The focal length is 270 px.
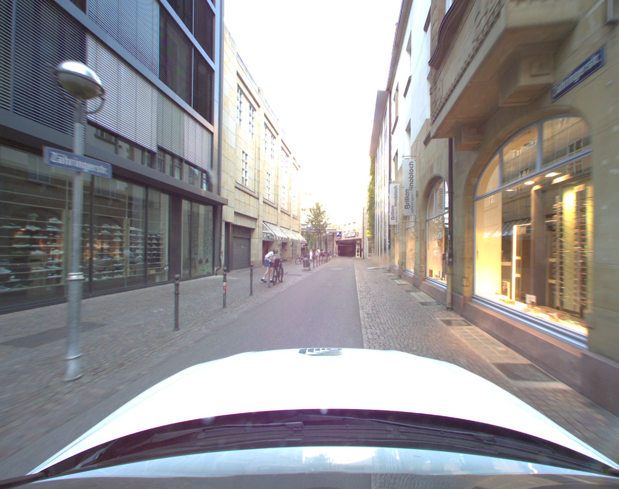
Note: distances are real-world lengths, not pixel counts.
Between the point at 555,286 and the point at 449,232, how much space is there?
2.81 metres

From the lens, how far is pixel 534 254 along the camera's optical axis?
4200mm

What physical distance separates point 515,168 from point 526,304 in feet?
12.5

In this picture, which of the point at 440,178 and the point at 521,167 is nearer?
the point at 521,167

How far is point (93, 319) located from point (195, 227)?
9.76 metres

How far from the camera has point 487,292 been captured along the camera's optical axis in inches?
225

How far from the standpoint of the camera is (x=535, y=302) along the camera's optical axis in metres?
4.20

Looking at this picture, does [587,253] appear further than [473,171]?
No

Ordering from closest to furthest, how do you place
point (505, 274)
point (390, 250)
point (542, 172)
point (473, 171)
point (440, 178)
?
point (542, 172) < point (473, 171) < point (505, 274) < point (440, 178) < point (390, 250)

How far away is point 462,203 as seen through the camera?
5.84m

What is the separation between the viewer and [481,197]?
5.38 m

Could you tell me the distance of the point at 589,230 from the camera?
260cm

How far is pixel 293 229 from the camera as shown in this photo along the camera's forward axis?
1313 inches

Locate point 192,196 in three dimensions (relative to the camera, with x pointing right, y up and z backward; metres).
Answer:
(-5.39, 2.15, -12.43)

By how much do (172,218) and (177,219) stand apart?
1.04 ft

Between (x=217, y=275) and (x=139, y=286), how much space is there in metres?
5.21

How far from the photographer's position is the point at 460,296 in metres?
5.81

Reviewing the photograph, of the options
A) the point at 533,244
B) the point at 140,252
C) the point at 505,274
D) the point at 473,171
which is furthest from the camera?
the point at 140,252

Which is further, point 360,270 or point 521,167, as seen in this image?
point 360,270

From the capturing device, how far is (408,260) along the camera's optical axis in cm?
1332

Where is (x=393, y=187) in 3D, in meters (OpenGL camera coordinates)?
(4.49, 2.99, -14.09)

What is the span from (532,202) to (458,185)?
6.41 ft

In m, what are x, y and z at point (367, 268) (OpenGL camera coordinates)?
(4.46, -1.85, -20.39)
